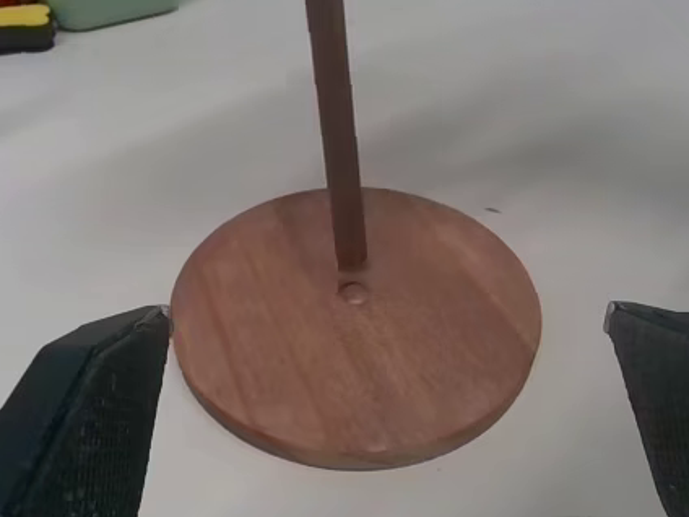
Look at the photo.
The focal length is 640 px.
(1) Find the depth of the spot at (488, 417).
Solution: 21.4 centimetres.
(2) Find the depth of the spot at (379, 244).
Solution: 27.6 centimetres.
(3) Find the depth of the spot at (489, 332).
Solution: 23.9 centimetres.
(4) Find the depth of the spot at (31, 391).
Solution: 7.0 centimetres.
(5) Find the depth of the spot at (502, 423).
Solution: 22.2 centimetres.
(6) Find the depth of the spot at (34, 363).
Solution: 7.5 centimetres.
